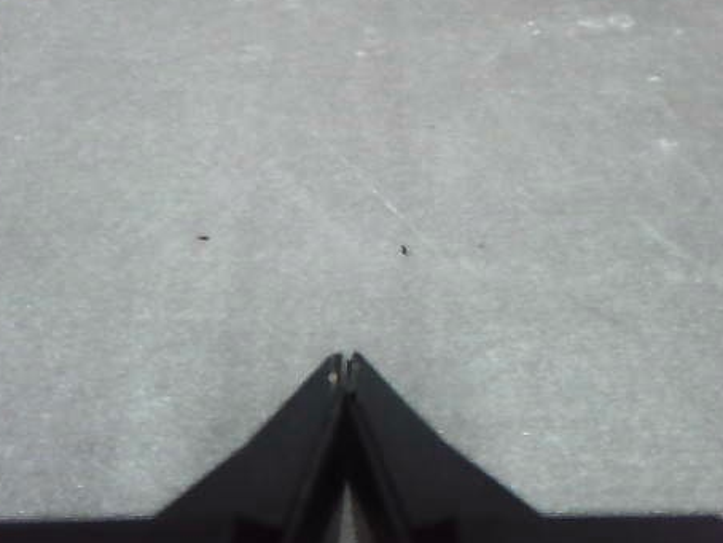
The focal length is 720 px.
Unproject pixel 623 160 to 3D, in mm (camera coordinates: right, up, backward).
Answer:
(111, 47, -308)

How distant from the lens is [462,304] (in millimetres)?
248

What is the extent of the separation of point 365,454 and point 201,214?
0.189m

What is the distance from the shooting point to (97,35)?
35.5 cm

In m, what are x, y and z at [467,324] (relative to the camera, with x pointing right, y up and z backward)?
(0.035, -0.017, -0.243)

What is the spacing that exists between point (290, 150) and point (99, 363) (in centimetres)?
12.2

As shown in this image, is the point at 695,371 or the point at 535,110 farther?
the point at 535,110

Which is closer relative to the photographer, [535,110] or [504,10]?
[535,110]

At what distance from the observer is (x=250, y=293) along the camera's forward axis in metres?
0.246

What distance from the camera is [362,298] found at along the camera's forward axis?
247 millimetres

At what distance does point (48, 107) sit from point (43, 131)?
0.017 metres

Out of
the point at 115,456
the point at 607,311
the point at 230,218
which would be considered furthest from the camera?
the point at 230,218

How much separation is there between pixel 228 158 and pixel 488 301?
0.401 ft

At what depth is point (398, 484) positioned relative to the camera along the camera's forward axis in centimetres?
8.7

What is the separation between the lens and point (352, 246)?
26.4 centimetres

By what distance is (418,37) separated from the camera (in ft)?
1.215

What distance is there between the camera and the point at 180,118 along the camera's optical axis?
1.024ft

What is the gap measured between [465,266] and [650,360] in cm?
6.7

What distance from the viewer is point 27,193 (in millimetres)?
274

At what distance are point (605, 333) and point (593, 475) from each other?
53 mm

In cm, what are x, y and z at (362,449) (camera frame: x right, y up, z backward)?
(0.0, -2.5, -10.2)

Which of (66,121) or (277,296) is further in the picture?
(66,121)

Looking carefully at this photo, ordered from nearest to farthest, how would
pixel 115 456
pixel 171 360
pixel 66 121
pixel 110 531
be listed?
pixel 110 531 → pixel 115 456 → pixel 171 360 → pixel 66 121
